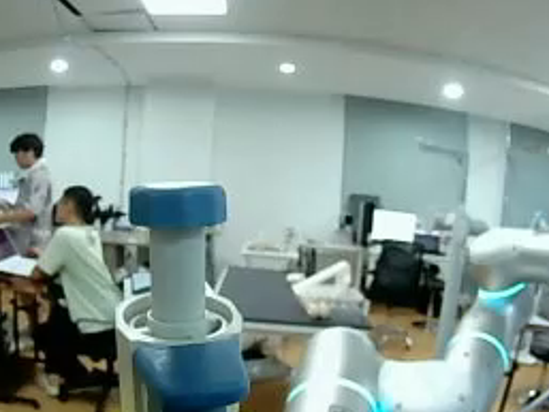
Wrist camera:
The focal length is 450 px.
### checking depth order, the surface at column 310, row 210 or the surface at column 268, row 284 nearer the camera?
The surface at column 268, row 284

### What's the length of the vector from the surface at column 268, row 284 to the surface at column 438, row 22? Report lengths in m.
2.34 m

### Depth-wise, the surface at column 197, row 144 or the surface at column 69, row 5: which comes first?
The surface at column 69, row 5

